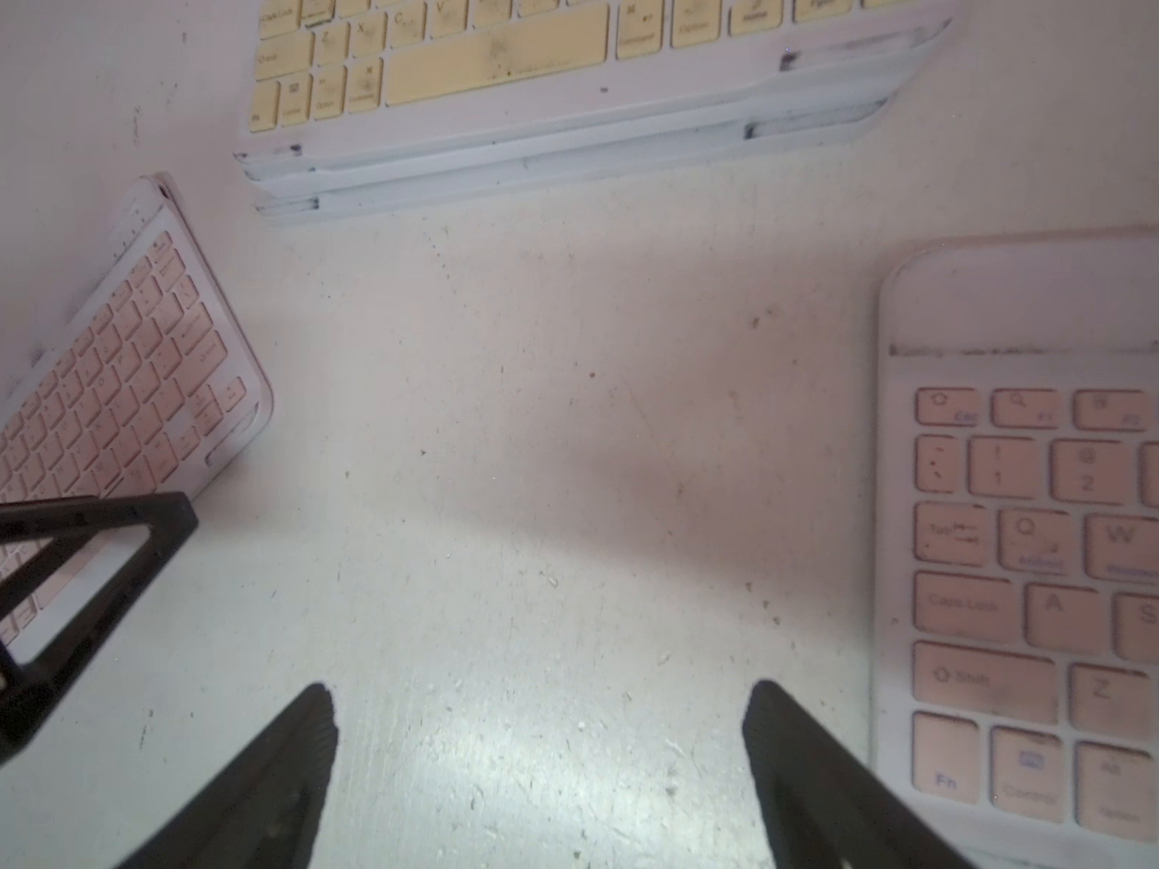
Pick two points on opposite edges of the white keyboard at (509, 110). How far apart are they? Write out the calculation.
True size ~ 23.1 cm
Edges: (243, 110), (878, 110)
Apparent size = 878 - 243 = 635 px
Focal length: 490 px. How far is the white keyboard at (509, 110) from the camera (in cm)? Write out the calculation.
Distance from the camera = focal length * true size / apparent size = 490 * 23.1 / 635 = 17.8 cm
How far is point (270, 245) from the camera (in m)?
0.23
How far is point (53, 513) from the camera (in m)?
0.16
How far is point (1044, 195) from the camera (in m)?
0.14
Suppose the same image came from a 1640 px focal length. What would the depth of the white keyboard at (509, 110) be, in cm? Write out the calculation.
Distance from the camera = focal length * true size / apparent size = 1640 * 23.1 / 635 = 59.7 cm
